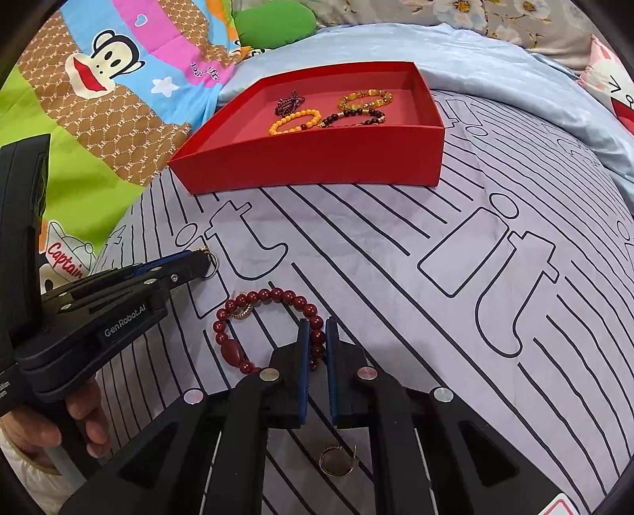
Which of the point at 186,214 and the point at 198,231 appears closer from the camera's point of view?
the point at 198,231

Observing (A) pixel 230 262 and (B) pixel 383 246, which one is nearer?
(B) pixel 383 246

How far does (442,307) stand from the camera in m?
0.12

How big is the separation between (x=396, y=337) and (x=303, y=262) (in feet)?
0.24

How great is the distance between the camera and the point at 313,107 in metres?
0.28

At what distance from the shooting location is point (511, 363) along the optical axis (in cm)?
9.1

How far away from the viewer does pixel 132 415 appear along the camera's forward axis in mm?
119

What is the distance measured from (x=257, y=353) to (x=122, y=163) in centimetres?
42.3

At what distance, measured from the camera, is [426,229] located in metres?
0.15

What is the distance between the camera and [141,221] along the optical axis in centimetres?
24.1

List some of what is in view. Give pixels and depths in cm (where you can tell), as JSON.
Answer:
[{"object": "ring", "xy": [212, 264]}, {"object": "small gold earring", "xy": [242, 313], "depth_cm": 14.3}, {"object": "cartoon blanket", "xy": [99, 99]}, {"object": "dark red bead bracelet", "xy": [266, 298]}, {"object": "gold hoop", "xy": [337, 462]}]

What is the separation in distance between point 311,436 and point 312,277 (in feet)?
0.30

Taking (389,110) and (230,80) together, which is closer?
(389,110)

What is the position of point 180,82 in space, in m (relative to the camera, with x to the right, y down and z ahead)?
(-0.302, -0.403, 0.358)

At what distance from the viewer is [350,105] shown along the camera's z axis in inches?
9.94

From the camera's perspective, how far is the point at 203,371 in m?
0.13

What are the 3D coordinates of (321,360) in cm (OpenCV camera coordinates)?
(0.1, 4.8, 12.1)

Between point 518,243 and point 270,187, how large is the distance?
19.9 cm
